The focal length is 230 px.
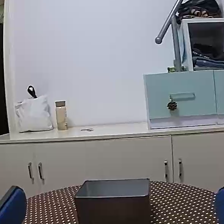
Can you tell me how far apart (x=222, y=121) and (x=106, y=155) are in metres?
0.628

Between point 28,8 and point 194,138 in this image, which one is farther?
point 28,8

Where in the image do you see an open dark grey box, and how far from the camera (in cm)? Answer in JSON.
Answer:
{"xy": [113, 201], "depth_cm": 40.3}

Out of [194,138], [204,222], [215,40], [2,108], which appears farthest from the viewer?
[2,108]

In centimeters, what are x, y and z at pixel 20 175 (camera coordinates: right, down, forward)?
(-53.8, 36.6, 127.6)

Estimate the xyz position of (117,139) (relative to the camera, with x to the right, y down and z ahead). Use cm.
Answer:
(2.8, 13.4, 115.5)

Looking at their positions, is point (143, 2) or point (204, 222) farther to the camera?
point (143, 2)

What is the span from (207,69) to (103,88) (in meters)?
0.730

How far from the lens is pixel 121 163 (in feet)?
3.787

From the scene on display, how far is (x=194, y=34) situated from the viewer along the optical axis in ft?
4.317

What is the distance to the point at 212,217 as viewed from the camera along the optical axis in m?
0.393

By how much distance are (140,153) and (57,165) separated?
45.4cm

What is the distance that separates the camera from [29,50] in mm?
1735

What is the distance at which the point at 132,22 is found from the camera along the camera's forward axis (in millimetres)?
1563

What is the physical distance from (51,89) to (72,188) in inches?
46.39

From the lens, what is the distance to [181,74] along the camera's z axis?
3.820ft

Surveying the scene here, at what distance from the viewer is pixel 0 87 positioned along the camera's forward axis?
7.052ft

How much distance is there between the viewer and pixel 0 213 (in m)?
0.085
